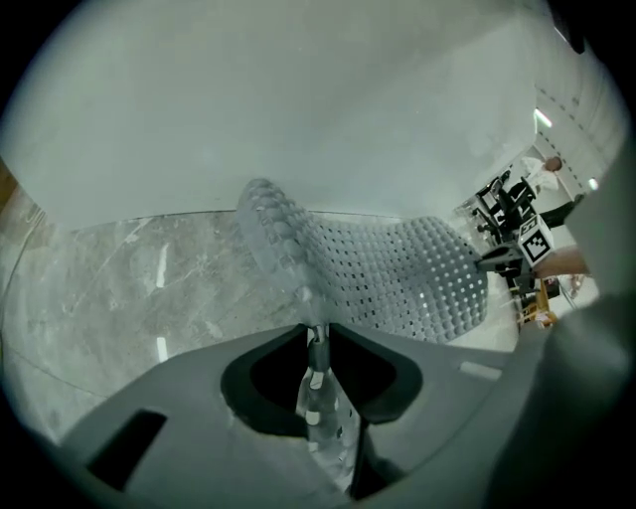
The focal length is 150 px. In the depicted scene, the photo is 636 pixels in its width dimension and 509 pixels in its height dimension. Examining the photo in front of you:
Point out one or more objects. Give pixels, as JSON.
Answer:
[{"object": "white wall", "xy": [298, 98]}]

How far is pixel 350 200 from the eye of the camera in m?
0.352

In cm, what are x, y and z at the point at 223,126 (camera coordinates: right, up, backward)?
(-12.3, 16.2, -14.4)

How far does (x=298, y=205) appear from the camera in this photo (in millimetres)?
327

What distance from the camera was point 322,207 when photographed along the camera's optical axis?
35.4 cm

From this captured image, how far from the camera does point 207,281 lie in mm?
215

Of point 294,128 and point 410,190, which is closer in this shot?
point 294,128

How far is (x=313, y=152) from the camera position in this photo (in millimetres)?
218

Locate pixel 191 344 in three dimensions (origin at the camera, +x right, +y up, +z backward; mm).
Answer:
(-193, -146, -167)

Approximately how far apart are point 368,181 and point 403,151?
97 millimetres

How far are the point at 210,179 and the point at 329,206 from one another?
0.258 meters

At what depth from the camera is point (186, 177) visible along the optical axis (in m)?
0.185

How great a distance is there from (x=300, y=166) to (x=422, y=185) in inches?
13.51

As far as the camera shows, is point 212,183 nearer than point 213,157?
No

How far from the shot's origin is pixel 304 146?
20.5cm

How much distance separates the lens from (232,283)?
230 mm

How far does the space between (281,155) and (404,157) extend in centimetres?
24.4

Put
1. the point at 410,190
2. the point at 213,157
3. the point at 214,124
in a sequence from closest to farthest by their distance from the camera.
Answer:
the point at 214,124 < the point at 213,157 < the point at 410,190
